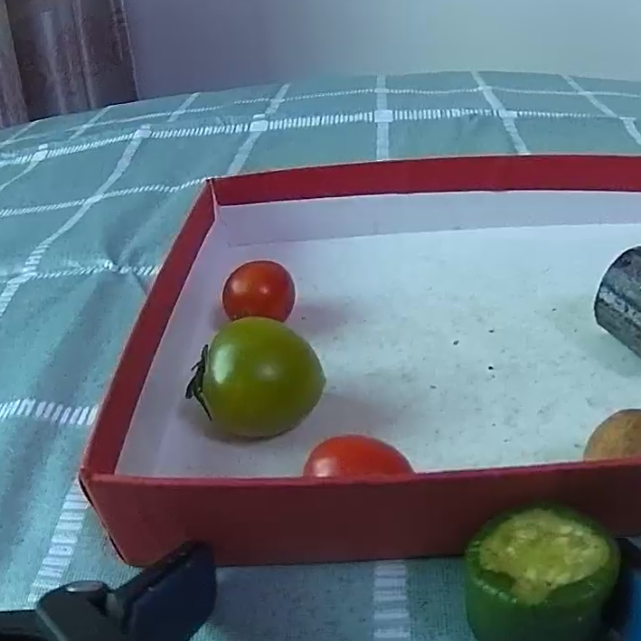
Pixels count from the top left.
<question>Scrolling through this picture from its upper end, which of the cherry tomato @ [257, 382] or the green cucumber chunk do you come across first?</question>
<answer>The cherry tomato.</answer>
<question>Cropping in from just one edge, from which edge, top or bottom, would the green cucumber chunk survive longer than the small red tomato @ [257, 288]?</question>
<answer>Top.</answer>
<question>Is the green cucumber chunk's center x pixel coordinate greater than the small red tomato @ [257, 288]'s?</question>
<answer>Yes.</answer>
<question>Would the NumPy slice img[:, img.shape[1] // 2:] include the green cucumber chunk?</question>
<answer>Yes.</answer>
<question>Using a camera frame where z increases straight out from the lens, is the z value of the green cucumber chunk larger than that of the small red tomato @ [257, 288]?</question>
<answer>No.</answer>
